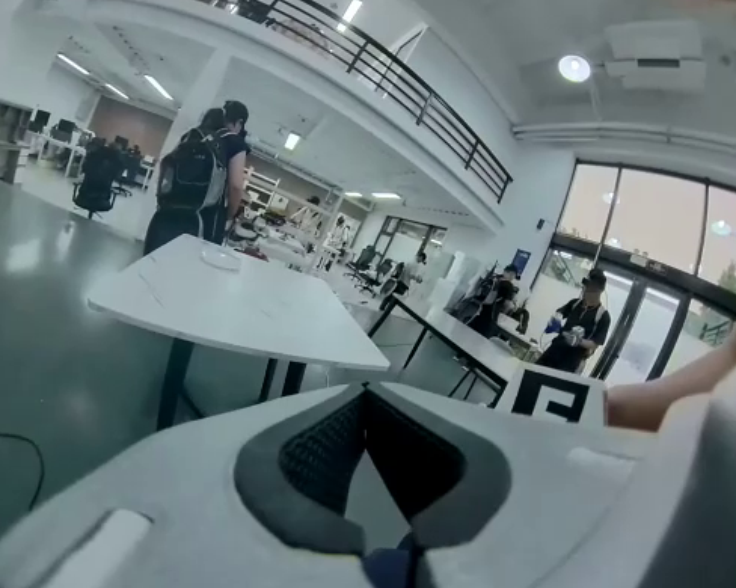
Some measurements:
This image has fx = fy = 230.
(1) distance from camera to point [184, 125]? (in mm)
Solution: 1665mm
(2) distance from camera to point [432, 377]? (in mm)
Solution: 2390mm
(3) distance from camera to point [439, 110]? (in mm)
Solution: 3062mm
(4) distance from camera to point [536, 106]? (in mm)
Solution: 3533mm
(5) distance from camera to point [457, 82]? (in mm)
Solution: 3051mm
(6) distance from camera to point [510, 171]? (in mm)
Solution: 4314mm
